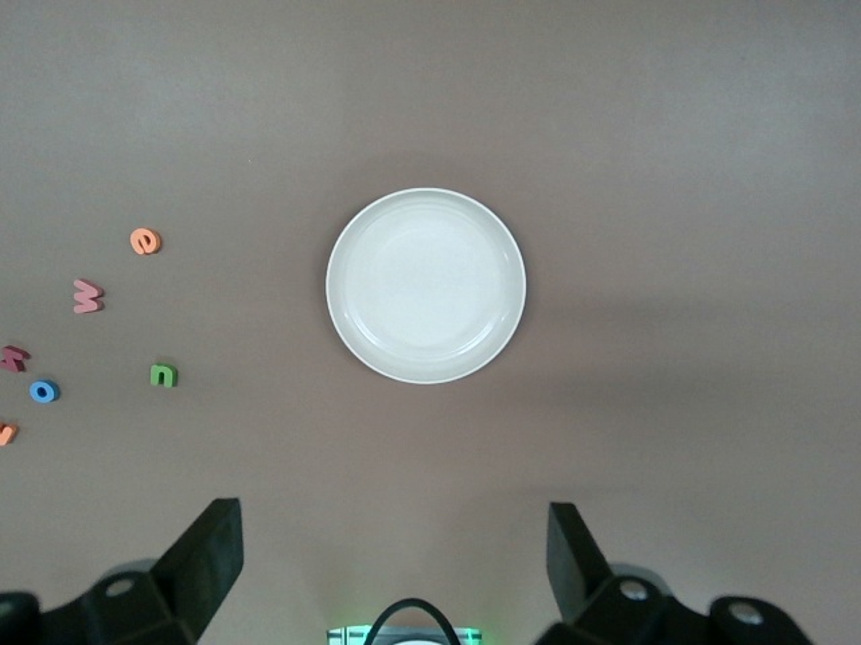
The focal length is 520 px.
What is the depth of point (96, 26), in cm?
47.1
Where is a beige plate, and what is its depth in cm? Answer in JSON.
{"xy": [427, 285], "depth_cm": 53.7}
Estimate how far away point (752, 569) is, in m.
0.644
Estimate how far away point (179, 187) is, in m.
0.509
